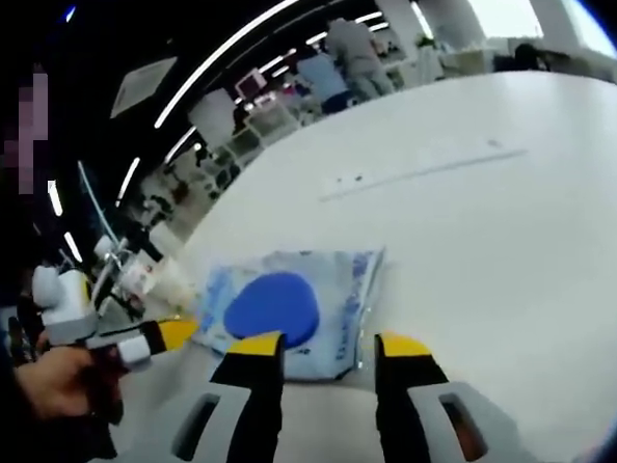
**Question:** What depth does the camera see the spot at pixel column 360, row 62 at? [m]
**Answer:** About 1.735 meters.

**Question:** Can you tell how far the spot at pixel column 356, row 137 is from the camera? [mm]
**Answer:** About 435 millimeters.

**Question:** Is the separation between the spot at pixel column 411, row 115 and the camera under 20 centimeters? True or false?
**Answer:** False.

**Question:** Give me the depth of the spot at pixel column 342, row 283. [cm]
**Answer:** About 16.8 centimeters.

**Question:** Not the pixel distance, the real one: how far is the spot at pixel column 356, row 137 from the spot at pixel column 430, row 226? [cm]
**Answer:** About 32.9 centimeters.

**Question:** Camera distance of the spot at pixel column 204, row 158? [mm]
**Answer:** About 3104 millimeters.

